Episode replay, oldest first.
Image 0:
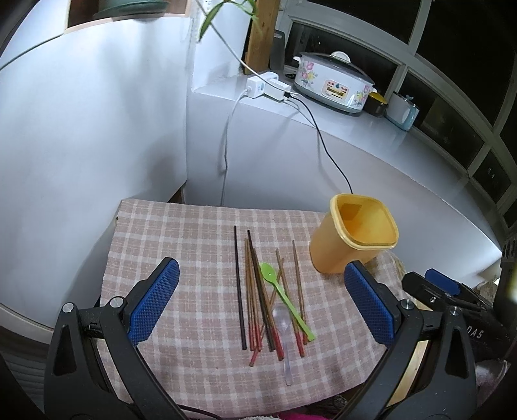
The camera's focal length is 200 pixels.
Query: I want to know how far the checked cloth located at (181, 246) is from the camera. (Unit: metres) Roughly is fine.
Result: 0.35 m
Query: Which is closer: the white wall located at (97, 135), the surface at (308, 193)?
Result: The white wall located at (97, 135)
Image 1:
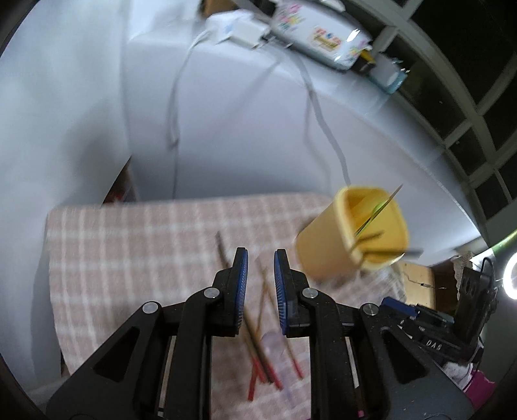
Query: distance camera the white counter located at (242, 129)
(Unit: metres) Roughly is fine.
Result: 0.34 m
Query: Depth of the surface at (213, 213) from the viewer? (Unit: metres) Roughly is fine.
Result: 0.30 m
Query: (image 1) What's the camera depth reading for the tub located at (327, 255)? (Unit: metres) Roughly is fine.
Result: 0.25 m
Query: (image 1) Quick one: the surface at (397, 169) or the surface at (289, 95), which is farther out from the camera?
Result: The surface at (397, 169)
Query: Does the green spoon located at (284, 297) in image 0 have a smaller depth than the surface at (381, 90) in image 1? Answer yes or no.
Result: Yes
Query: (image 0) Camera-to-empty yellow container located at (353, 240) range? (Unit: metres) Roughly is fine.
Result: 0.28 m
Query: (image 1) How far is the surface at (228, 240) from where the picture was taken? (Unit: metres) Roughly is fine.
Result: 0.29 m
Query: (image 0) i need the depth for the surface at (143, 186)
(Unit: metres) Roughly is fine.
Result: 0.42 m
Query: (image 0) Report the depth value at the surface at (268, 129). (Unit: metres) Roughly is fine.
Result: 0.44 m
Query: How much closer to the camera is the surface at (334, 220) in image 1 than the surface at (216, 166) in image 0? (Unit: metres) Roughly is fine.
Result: 0.34 m
